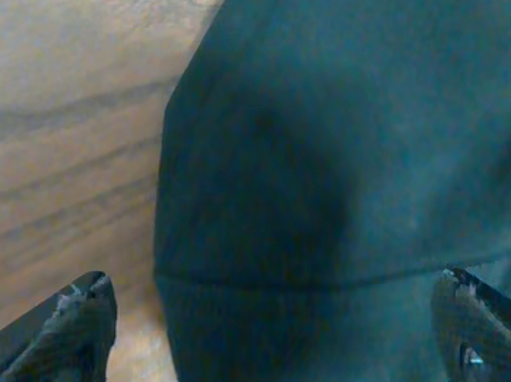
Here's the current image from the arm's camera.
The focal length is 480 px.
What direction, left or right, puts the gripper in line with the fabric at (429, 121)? Right
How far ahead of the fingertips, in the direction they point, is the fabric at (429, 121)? 6.8 cm
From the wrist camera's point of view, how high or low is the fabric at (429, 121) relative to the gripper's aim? Up 0.6 cm
